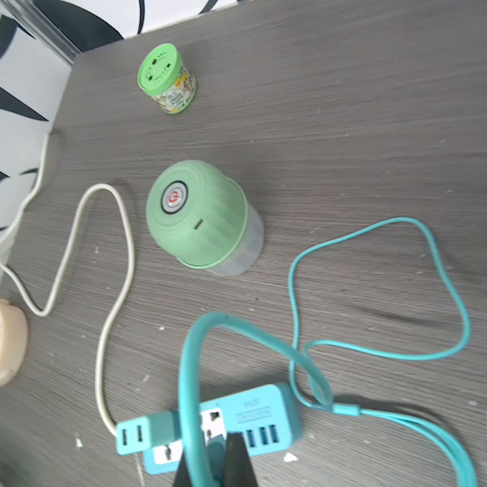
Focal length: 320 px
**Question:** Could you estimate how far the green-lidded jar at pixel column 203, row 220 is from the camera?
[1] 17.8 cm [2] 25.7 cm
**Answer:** 2

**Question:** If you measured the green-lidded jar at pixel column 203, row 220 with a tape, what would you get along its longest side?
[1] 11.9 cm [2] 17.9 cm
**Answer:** 1

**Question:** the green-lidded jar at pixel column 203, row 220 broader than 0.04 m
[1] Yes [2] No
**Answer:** 1

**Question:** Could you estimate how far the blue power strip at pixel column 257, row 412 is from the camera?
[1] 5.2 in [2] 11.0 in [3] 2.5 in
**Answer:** 2

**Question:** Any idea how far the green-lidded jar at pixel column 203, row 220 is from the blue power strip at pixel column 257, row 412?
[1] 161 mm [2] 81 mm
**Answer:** 1

